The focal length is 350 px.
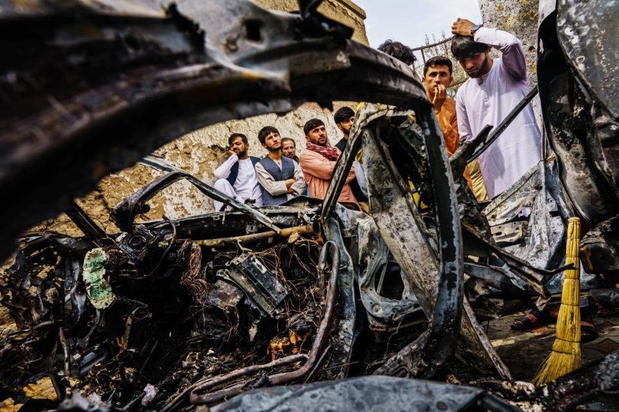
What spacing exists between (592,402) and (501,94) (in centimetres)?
331

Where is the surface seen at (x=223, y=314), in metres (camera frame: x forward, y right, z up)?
(3.12, -0.76, -0.96)

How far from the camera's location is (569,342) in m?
1.95

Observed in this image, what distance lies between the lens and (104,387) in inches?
114

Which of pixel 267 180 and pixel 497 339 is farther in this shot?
pixel 267 180

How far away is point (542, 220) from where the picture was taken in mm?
2986

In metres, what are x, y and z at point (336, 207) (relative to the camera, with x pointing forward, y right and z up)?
(3.07, 0.23, -0.01)

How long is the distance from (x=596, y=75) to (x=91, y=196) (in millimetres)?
6021

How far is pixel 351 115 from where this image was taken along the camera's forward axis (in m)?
4.56

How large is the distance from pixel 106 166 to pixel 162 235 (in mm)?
3048

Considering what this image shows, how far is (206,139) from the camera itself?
22.3 feet

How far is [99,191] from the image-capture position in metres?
5.53

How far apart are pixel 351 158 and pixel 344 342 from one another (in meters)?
1.31

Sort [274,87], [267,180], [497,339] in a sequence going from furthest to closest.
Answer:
1. [267,180]
2. [497,339]
3. [274,87]

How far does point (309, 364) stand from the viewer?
231 centimetres

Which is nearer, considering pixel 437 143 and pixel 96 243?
pixel 437 143

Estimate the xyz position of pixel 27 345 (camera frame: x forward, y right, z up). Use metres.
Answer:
(2.86, -2.28, -1.13)

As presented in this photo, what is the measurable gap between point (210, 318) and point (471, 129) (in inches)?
142

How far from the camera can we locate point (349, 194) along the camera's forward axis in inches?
165

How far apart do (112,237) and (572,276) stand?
3.72 m

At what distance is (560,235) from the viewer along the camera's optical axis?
2.84m

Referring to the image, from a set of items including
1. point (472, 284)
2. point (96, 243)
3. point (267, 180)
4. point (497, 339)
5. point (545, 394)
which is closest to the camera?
point (545, 394)
